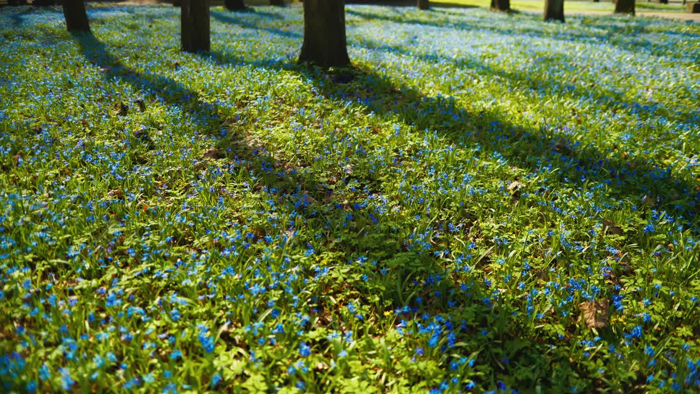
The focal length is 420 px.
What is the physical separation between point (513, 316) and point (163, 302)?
7.31 feet

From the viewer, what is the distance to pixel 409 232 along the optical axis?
353 cm

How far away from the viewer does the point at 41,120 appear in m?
5.29

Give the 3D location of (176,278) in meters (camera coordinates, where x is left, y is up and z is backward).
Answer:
(1.15, -0.54, -2.82)

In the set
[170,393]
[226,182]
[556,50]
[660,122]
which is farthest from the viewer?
[556,50]

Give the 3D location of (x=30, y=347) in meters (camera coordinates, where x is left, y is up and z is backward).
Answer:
(1.70, -0.80, -2.26)

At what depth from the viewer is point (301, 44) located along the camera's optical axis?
10906 mm

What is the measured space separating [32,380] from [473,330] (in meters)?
2.43

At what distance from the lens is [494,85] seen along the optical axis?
24.9 ft

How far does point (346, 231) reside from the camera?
11.6 ft

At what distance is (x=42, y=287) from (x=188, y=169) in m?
1.83

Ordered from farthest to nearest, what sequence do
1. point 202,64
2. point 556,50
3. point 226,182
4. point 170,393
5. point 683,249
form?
point 556,50
point 202,64
point 226,182
point 683,249
point 170,393

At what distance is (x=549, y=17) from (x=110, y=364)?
21423 mm

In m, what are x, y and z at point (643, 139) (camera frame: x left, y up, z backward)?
(-3.64, 0.72, -5.24)

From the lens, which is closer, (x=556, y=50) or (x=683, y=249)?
(x=683, y=249)

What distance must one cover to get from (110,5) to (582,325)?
24.5 m

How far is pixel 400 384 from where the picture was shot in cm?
227

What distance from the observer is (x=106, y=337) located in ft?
7.43

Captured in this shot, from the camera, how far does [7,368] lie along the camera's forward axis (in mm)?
2010

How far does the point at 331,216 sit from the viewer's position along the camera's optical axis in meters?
3.71

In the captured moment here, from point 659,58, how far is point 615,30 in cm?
597

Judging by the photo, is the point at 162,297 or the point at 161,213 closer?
the point at 162,297

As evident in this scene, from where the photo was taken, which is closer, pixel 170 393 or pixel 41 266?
pixel 170 393
